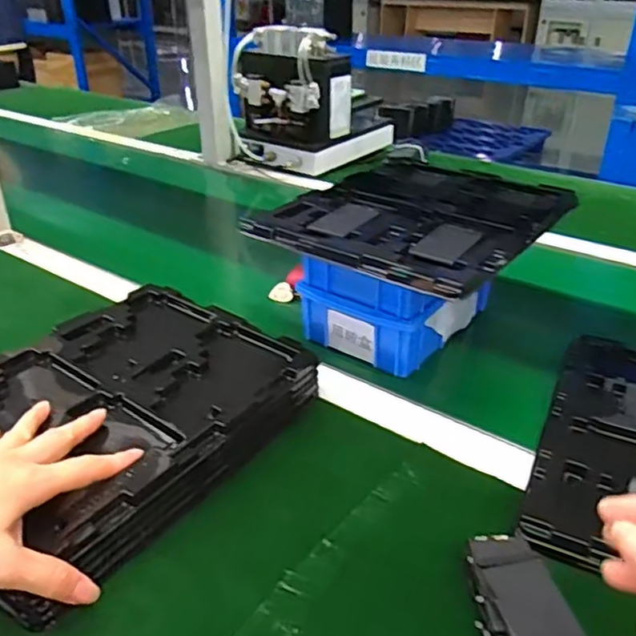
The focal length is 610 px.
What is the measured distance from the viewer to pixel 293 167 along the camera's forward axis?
1073 millimetres

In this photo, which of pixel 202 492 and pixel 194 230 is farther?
pixel 194 230

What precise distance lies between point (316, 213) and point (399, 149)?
2.141ft

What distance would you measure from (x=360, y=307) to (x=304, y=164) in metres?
0.562

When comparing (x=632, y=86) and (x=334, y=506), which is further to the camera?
(x=632, y=86)

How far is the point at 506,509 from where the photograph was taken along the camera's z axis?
1.387ft

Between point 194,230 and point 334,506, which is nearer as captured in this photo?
point 334,506

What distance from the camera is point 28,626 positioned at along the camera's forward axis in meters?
0.362

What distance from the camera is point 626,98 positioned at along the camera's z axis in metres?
2.293

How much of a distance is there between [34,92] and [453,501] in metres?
2.051

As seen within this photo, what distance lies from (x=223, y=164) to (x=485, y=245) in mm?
775

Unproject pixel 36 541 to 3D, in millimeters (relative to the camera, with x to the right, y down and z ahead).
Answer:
(-159, 126, 346)

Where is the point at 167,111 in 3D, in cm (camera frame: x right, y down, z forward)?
(-37.7, -51.5, 152.7)

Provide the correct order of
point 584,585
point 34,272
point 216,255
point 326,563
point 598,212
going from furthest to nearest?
point 216,255
point 598,212
point 34,272
point 326,563
point 584,585

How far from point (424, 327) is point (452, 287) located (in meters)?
0.129

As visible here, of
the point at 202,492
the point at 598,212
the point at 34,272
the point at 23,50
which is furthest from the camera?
the point at 23,50

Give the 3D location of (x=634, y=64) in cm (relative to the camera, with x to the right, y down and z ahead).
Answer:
(114.4, -91.6, 221.0)

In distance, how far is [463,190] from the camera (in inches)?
24.36

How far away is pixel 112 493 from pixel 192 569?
0.069 metres

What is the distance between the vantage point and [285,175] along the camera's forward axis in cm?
108.7

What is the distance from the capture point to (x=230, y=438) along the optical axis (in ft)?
1.465

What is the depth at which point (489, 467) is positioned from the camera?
0.461 m

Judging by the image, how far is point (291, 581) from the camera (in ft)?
1.246
